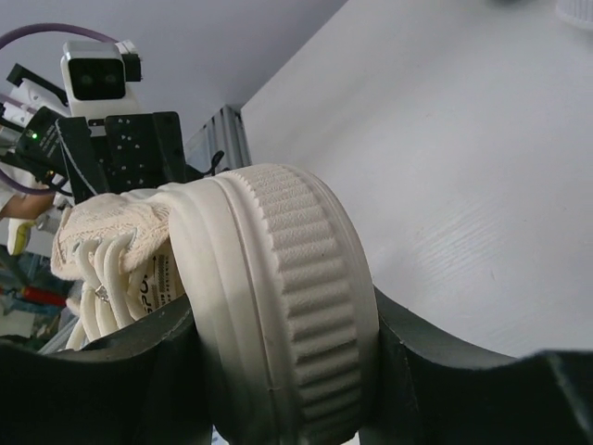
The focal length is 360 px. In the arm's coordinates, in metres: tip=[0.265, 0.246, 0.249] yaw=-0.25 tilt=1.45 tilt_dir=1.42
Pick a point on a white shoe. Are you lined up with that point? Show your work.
White shoe: pixel (262, 245)
Spot straight below the gripper: (461, 359)
Error right in the picture: about 0.035 m, after correcting for the viewing angle (in raw pixels, the point is left of the landing spot)
Error up in the picture: about -0.019 m, after correcting for the viewing angle (in raw pixels, the point is above the landing spot)
Picture right, in the arm's axes = (cos(yaw), sin(yaw)) = (cos(-0.25), sin(-0.25)) = (0.969, -0.247)
Picture up, in the arm's axes = (-sin(yaw), cos(yaw)) = (0.247, 0.969)
Move = error right * picture right + error up * picture up = 0.035 * (0.969, -0.247) + (-0.019) * (0.247, 0.969) = (0.029, -0.027) m
Goal = tip + move = (0.265, 0.246) + (0.029, -0.027) = (0.294, 0.219) m
Length of the move = sqrt(0.029^2 + (-0.027)^2) = 0.040 m
Lined up (within 0.02 m)? 0.040 >= 0.02, so no
